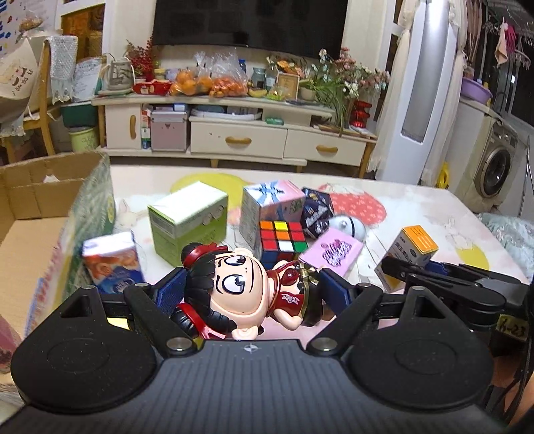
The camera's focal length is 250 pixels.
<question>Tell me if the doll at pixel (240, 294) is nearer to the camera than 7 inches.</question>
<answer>Yes.</answer>
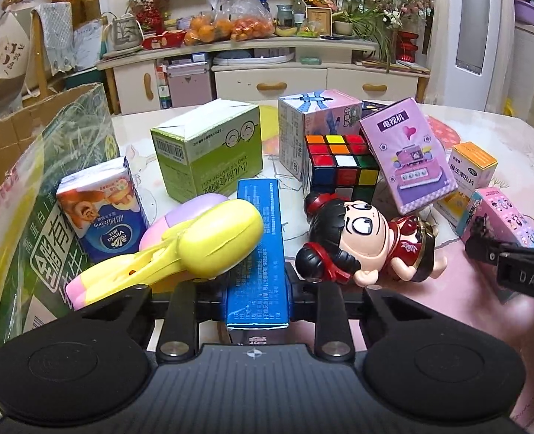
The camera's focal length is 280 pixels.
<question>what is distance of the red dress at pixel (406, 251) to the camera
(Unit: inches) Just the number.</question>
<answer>6.3</answer>
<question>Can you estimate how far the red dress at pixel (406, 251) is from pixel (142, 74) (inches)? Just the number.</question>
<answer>56.4</answer>
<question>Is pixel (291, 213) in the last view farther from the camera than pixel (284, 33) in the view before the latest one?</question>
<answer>No.</answer>
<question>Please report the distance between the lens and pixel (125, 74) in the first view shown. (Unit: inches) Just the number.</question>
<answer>45.9</answer>
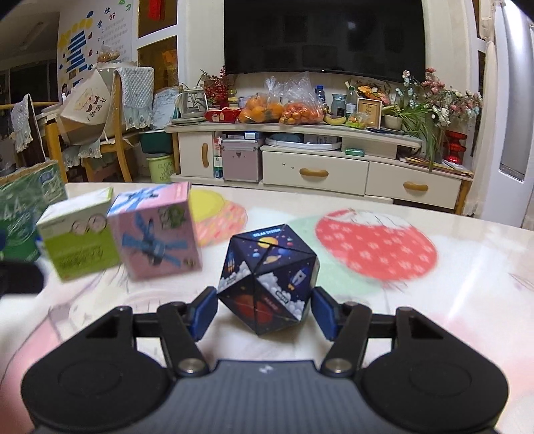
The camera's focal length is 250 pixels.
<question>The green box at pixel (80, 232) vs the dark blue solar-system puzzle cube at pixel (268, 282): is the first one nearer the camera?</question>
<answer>No.</answer>
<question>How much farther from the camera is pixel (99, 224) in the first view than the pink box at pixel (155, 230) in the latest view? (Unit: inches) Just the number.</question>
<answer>2.7</answer>
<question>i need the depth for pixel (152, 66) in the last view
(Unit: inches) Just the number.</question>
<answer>55.7</answer>
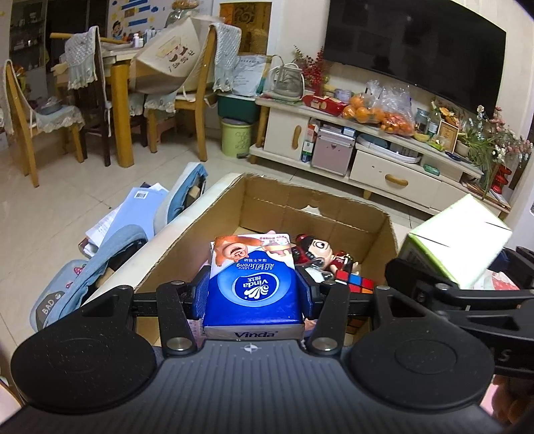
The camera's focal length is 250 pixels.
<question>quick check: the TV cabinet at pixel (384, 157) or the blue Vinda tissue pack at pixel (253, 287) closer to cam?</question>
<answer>blue Vinda tissue pack</answer>
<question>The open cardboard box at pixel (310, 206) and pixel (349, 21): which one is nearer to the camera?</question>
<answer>open cardboard box at pixel (310, 206)</answer>
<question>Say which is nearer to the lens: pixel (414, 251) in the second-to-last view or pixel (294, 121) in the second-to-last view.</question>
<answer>pixel (414, 251) in the second-to-last view</answer>
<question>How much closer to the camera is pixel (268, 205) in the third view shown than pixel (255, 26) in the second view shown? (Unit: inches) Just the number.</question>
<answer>28.0</answer>
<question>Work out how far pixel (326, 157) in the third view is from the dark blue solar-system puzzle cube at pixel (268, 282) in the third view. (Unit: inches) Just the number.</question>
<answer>45.2</answer>
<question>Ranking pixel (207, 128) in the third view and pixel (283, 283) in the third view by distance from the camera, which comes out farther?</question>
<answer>pixel (207, 128) in the third view</answer>
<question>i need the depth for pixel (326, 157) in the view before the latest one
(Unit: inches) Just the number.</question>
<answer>45.2</answer>
